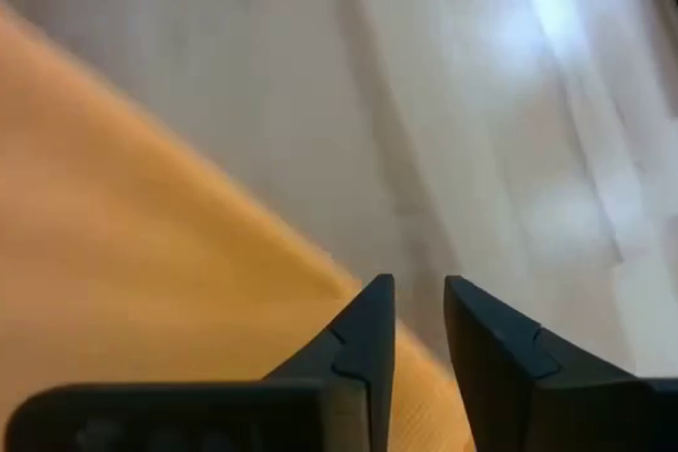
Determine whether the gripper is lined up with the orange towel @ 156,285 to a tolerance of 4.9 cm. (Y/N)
N
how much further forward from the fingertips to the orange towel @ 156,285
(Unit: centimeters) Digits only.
1.6
